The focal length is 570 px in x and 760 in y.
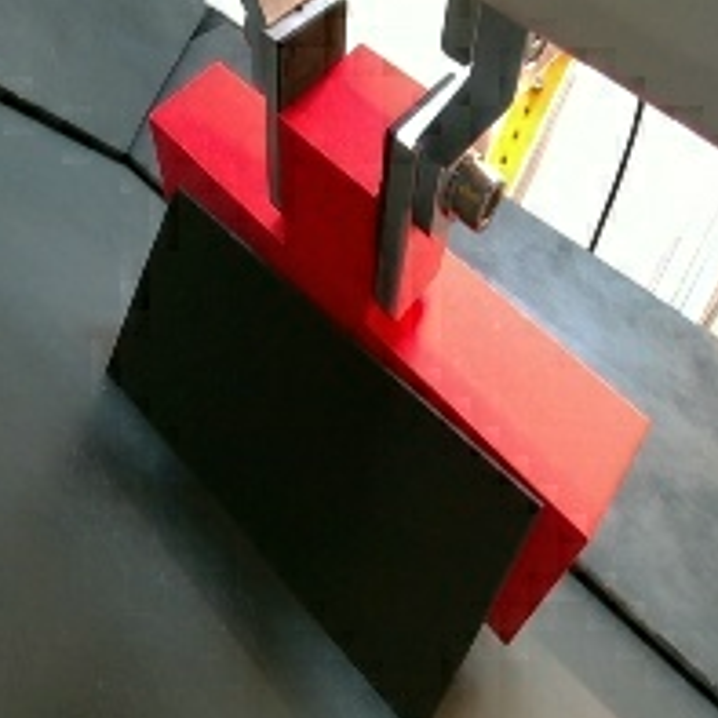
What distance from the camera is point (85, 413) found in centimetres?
14.7

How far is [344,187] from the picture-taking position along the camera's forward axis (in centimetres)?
12.7

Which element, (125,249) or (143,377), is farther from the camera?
(125,249)

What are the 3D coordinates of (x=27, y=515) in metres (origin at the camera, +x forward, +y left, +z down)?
(0.106, 0.064, 0.023)

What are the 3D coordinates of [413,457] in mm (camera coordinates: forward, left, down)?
(135, -12, 17)

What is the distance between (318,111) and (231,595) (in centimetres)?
8.6

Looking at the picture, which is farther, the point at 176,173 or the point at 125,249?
the point at 125,249

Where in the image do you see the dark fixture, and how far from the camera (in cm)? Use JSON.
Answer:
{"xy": [315, 475], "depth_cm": 14.4}

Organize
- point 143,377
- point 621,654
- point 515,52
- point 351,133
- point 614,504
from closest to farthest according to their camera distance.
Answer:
point 515,52 < point 351,133 < point 143,377 < point 621,654 < point 614,504

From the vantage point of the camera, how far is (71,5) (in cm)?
43.0

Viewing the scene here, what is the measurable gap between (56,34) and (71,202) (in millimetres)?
190

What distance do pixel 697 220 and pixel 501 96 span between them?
493 millimetres

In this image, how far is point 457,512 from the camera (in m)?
0.130

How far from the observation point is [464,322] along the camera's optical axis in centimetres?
15.0

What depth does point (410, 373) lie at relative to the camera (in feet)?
0.466

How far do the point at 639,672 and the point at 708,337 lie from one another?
229 millimetres

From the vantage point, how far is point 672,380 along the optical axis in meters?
0.406

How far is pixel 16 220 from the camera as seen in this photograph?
0.731ft
